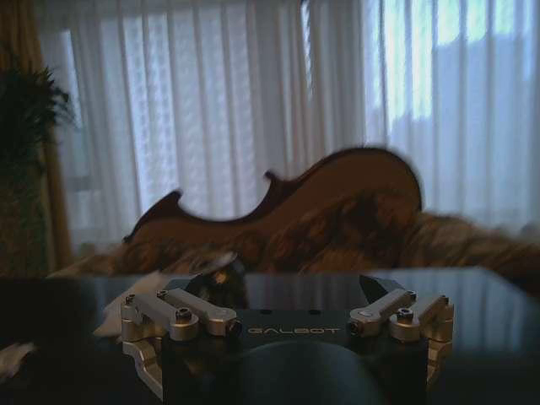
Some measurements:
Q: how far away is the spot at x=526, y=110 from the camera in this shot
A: The depth is 2.25 metres.
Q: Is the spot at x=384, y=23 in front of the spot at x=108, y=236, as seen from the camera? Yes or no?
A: Yes
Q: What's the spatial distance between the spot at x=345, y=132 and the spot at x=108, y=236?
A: Just about 2.03 metres.
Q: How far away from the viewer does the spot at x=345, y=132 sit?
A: It's about 2.40 metres away.
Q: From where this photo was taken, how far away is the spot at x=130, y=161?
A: Roughly 2.55 metres from the viewpoint.
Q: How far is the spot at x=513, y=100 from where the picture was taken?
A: The spot at x=513, y=100 sits about 2.25 metres away.
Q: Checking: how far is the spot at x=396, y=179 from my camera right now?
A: 1.73 metres, roughly.
